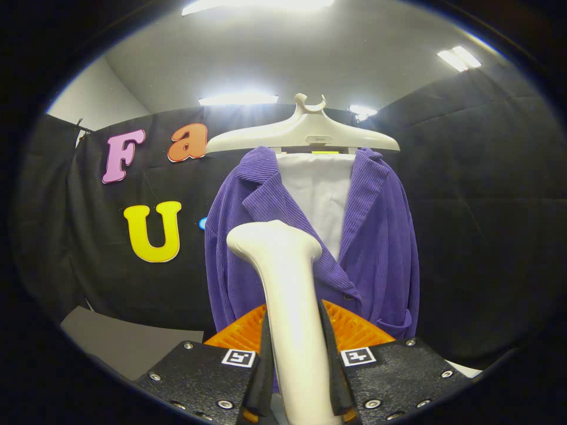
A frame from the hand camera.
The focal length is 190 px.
I'd like to know the distance between the garment steamer at (x=287, y=294) and the white panel at (x=321, y=189). In centimetres, please. Roughly is fine. Just the number.
Answer:
22
For my depth test, please say which of the white panel at (x=321, y=189) and the garment steamer at (x=287, y=294) is the farther object.
Answer:
white panel
Let me know the depth of pixel (x=346, y=172). In centimetres, please. Roughly is fine. Just the number.
Answer:
31
Hey, which is nearer the camera, pixel (x=227, y=95) or pixel (x=379, y=280)?
Answer:
pixel (x=379, y=280)
